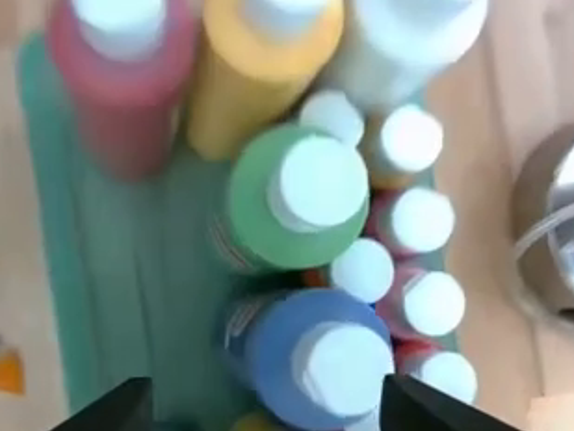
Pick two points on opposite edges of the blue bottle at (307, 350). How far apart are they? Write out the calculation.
True size ≈ 4.8 cm
Endpoints: (302, 290), (315, 430)
Apparent size = √((315 - 302)² + (430 - 290)²) = 141 px
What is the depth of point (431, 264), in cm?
26.7
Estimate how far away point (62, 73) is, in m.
0.199
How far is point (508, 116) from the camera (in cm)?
36.3
